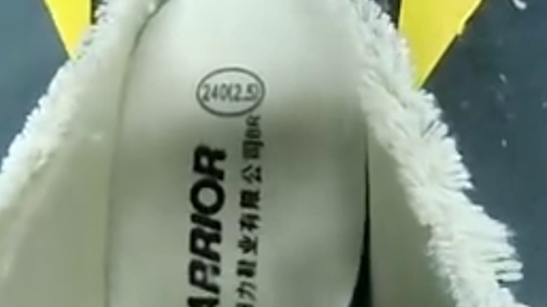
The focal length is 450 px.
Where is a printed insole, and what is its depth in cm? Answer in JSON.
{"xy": [239, 143], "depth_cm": 10.0}
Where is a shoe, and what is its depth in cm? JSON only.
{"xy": [230, 186], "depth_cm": 10.0}
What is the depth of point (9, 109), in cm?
15.1
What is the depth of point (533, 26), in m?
0.12
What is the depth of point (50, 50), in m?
0.15
